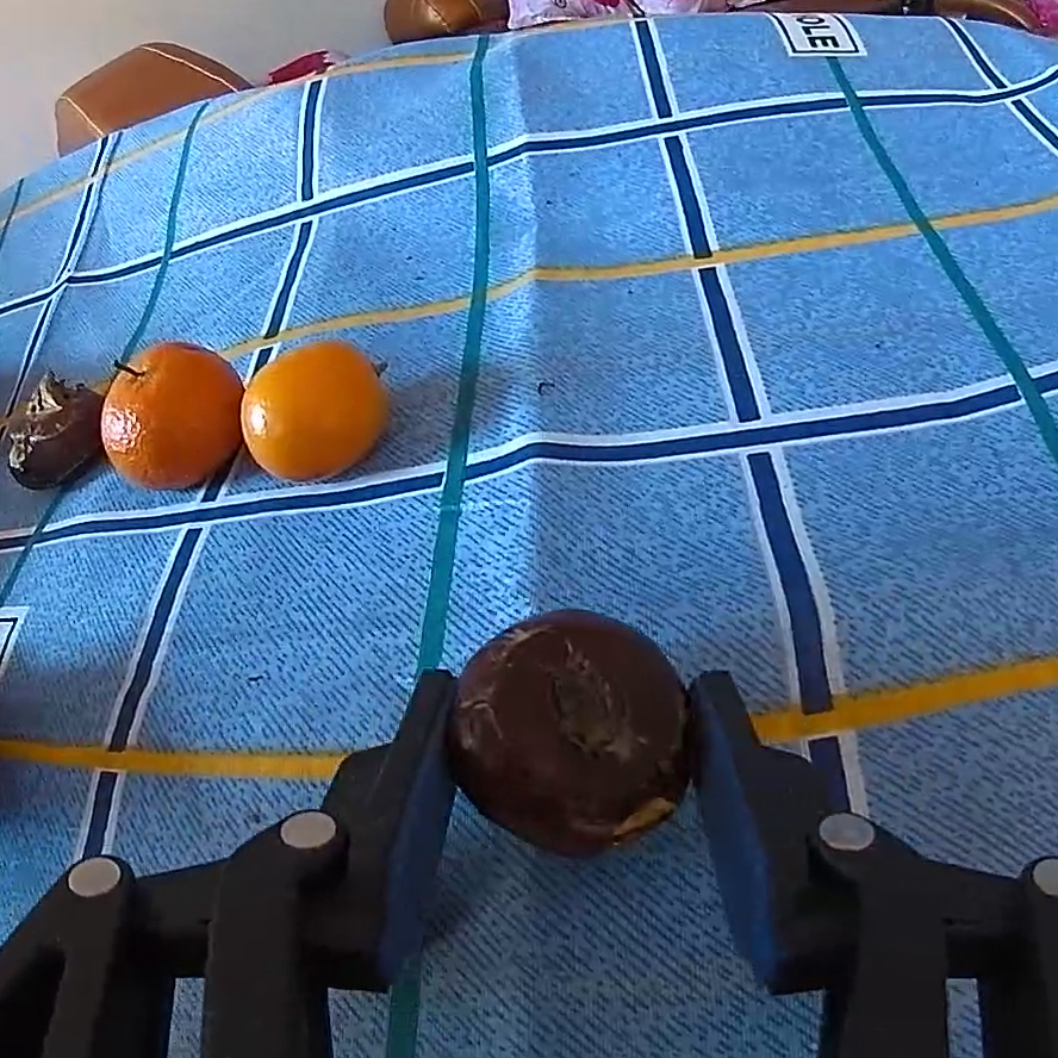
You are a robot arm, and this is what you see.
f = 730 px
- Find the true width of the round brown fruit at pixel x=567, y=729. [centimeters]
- Looks like 3.5 cm.
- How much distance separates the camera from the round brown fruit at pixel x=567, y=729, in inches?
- It's 4.0 in away.
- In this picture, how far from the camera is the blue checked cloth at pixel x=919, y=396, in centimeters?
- I'd say 17.3 cm.
